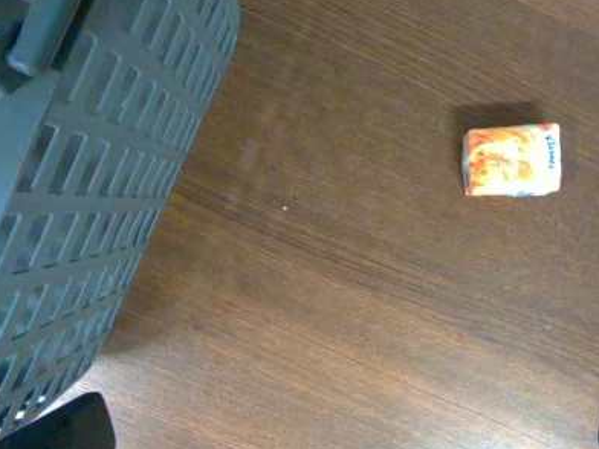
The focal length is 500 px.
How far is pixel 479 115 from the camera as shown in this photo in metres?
0.409

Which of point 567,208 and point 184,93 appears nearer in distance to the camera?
point 184,93

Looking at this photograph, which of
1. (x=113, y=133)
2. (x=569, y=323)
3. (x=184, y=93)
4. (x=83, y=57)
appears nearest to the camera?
(x=83, y=57)

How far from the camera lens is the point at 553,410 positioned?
0.399 m

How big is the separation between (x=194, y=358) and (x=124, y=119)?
23.6 centimetres

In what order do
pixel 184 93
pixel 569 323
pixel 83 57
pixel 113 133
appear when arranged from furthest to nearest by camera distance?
pixel 569 323
pixel 184 93
pixel 113 133
pixel 83 57

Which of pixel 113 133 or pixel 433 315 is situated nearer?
pixel 113 133

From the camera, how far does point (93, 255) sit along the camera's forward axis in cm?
31.1

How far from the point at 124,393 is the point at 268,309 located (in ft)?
0.466

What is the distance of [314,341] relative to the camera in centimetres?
42.0

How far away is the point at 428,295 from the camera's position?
1.349 feet

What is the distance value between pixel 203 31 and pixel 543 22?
11.09 inches

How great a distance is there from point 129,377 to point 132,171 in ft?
0.686

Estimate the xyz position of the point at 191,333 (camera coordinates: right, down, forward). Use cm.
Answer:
(-9.0, 9.3, 43.1)

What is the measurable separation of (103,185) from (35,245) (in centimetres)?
5.4

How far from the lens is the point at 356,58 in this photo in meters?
0.419

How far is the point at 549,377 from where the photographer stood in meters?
0.400

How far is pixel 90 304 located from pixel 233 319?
0.388 feet

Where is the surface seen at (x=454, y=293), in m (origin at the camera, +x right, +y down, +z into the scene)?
(0.132, 0.059, 0.409)

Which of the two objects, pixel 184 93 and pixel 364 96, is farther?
pixel 364 96

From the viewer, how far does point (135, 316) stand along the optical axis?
43.5cm

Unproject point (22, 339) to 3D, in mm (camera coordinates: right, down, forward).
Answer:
(-136, 57, 260)

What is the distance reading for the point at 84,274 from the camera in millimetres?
309
